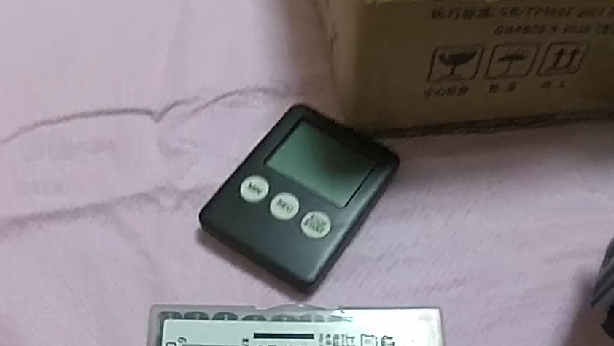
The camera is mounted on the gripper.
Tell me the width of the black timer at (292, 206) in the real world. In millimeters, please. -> 52mm
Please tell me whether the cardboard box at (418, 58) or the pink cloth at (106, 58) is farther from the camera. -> the pink cloth
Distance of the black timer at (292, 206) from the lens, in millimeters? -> 205mm
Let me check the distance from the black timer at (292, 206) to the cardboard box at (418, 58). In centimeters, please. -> 7.2cm
